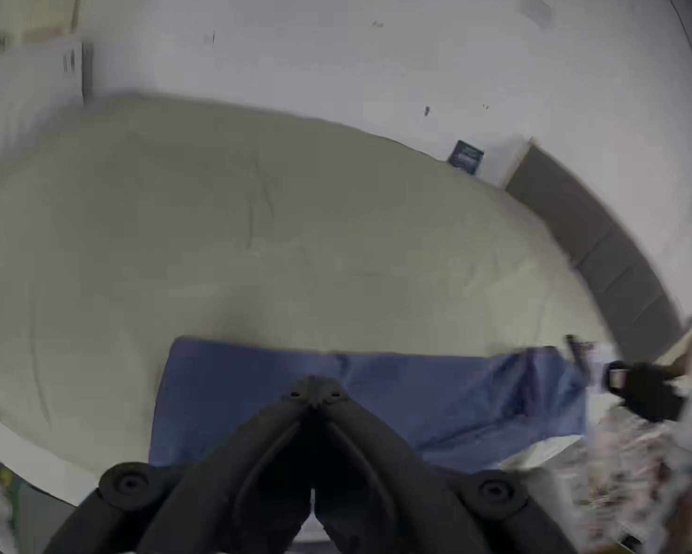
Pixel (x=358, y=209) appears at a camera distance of 52.0 cm.
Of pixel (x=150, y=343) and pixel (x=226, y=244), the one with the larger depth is pixel (x=226, y=244).
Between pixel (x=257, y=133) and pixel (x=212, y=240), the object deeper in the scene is pixel (x=257, y=133).
